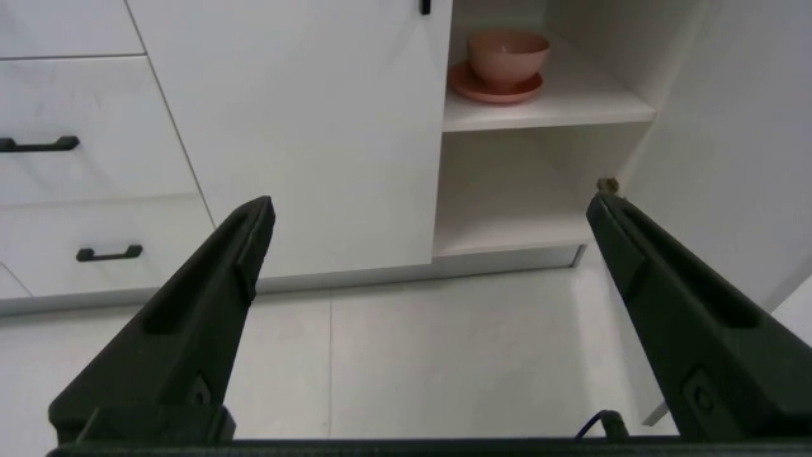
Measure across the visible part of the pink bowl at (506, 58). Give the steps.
True size ≈ 12.3 cm
Edges: (470, 58), (546, 58)
Size in the image = 546 - 470 = 76 px
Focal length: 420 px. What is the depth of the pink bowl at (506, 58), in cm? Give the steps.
Depth = focal length · true size / size in the image = 420 · 12.3 / 76 = 68.0 cm
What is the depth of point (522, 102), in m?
0.69
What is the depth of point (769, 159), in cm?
52.4
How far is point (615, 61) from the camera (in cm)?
76.6
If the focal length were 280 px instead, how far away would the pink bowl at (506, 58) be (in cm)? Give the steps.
Depth = focal length · true size / size in the image = 280 · 12.3 / 76 = 45.3 cm
